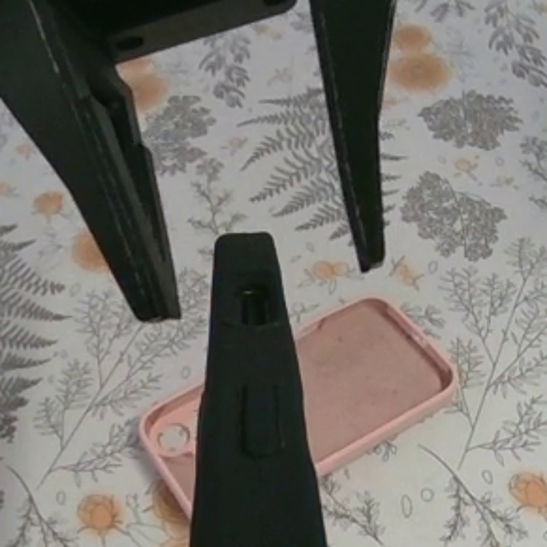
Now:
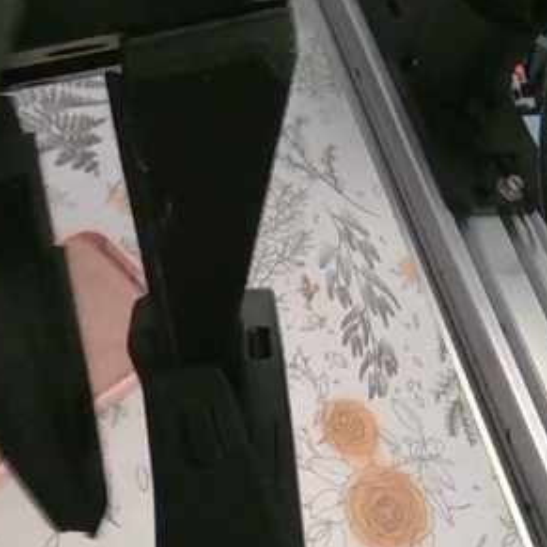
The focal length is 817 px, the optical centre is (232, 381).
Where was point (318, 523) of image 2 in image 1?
out of view
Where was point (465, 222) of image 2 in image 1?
out of view
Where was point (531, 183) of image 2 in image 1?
out of view
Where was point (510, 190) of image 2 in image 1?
out of view
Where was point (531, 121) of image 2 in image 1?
out of view
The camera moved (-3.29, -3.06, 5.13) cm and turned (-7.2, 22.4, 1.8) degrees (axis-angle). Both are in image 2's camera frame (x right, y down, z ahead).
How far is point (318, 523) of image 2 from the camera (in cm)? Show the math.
Same point in image 1: out of view, so can't triangulate
Estimated depth ≈ 34.4 cm
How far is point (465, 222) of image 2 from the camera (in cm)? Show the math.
Same point in image 1: out of view, so can't triangulate
Estimated depth ≈ 45.0 cm
